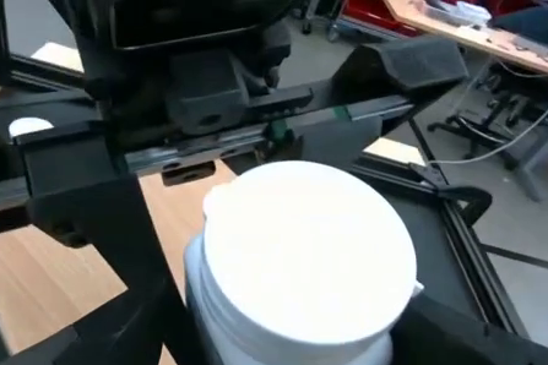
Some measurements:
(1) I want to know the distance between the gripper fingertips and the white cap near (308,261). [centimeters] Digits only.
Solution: 4.0
